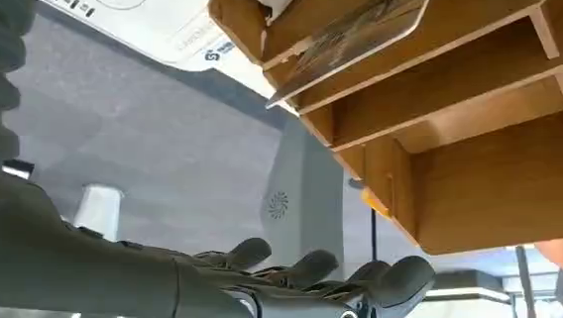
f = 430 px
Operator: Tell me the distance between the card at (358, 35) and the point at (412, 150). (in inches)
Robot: Approximately 6 inches
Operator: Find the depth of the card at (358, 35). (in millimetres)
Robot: Approximately 133 millimetres
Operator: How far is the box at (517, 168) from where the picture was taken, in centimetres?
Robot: Approximately 21 centimetres
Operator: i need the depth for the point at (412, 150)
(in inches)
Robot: Approximately 10 inches
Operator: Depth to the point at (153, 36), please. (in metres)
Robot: Approximately 0.25 metres
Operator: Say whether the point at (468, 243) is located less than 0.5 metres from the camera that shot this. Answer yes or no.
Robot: Yes
